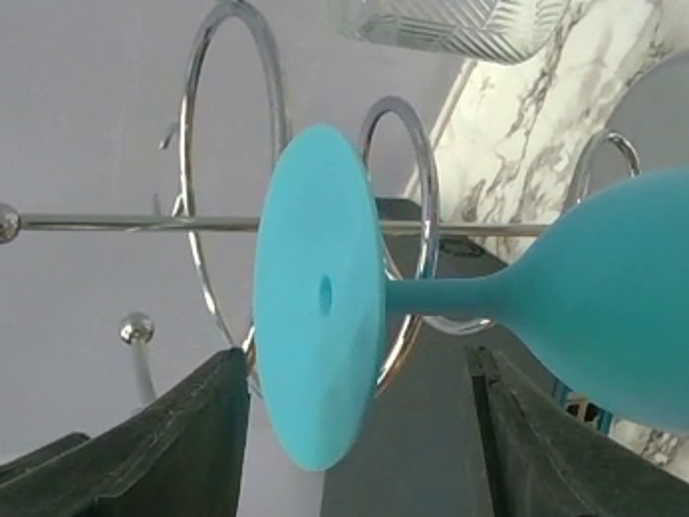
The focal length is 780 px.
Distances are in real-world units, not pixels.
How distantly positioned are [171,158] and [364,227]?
18.52 inches

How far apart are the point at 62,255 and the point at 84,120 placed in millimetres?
138

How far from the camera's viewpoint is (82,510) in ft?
0.255

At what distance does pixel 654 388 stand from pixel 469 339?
0.312 m

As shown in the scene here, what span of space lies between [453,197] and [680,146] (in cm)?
25.1

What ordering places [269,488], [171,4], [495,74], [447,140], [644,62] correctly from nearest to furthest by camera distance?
1. [644,62]
2. [171,4]
3. [495,74]
4. [447,140]
5. [269,488]

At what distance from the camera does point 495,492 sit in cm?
11.5

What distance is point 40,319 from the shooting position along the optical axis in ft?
2.271

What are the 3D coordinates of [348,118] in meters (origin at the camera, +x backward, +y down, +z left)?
(-0.611, -0.109, -0.004)

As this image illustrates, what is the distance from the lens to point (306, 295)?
0.178m

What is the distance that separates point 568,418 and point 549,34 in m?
0.202

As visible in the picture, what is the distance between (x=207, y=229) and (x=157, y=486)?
7.72 inches

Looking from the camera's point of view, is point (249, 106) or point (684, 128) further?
point (249, 106)

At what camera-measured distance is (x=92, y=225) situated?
0.266m

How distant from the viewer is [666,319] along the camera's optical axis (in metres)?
0.176

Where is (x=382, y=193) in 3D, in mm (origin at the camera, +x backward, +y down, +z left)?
(-681, -56, -34)

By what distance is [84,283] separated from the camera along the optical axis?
2.206 ft

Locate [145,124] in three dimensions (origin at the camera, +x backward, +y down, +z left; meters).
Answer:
(-0.567, -0.096, 0.141)

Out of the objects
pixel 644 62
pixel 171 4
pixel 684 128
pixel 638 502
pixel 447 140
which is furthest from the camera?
pixel 447 140

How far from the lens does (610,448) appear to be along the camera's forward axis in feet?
0.305

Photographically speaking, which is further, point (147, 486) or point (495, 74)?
point (495, 74)

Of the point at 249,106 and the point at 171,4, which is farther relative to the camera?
the point at 249,106

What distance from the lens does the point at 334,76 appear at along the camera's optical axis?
57.6 centimetres
